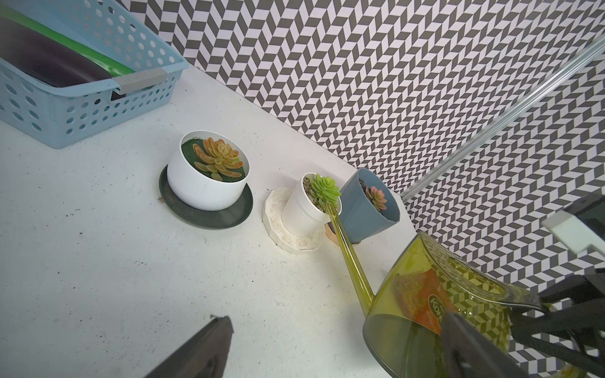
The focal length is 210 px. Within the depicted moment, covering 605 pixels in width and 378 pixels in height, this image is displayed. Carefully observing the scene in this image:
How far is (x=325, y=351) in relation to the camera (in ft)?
1.061

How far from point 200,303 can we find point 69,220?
15.7cm

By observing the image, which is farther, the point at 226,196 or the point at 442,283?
the point at 226,196

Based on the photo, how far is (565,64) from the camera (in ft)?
2.292

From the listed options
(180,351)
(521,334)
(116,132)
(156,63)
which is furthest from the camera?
(156,63)

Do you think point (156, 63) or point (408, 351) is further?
point (156, 63)

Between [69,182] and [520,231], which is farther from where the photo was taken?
[520,231]

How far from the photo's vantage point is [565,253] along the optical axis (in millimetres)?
613

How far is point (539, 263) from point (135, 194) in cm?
101.4

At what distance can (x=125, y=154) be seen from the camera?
295 millimetres

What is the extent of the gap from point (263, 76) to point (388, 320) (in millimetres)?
596

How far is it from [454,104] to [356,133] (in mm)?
351

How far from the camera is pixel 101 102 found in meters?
0.256

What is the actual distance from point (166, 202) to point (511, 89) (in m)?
1.057

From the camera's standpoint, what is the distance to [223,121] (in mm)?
474

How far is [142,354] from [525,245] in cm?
97.3

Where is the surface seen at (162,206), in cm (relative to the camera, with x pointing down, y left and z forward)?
(1.0, 21.0, 28.9)

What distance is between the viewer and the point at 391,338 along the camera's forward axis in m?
0.265

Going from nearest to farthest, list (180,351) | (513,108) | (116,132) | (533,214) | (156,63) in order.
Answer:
(180,351)
(116,132)
(156,63)
(533,214)
(513,108)

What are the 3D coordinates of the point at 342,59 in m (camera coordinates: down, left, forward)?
(-0.360, -0.071, 0.580)

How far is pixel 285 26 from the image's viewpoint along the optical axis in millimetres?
507

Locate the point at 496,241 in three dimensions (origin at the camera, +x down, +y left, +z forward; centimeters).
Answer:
(13.7, -63.5, 74.9)

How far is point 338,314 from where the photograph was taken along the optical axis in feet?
1.244
